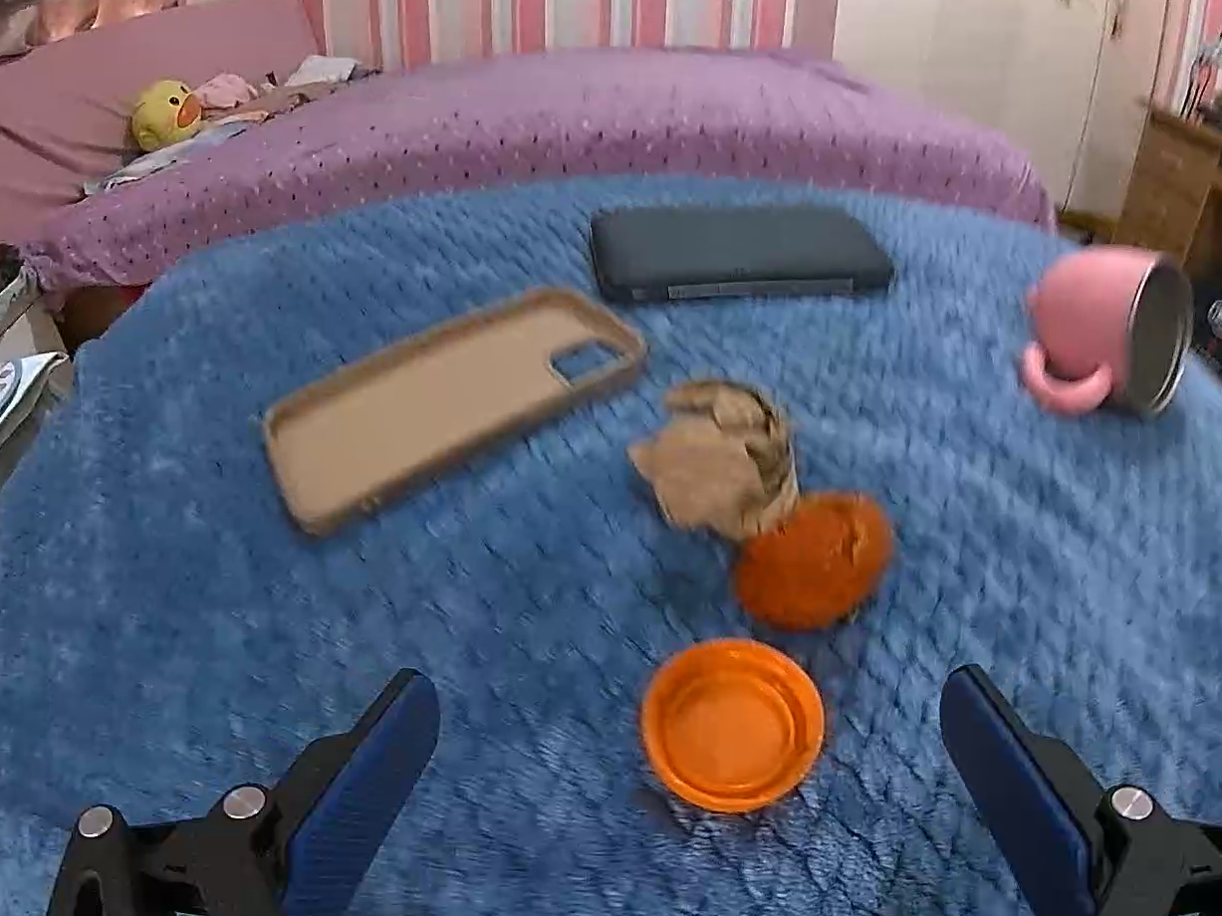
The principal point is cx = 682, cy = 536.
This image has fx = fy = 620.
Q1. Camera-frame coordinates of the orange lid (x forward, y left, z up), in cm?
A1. [13.9, -1.1, -5.2]

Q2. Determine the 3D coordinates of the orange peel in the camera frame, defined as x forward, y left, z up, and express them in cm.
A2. [15.2, -3.2, -1.4]

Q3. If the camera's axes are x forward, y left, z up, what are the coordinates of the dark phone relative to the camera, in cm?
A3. [29.3, -2.7, 12.8]

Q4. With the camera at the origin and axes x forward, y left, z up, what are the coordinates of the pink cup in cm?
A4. [21.6, -18.7, 7.4]

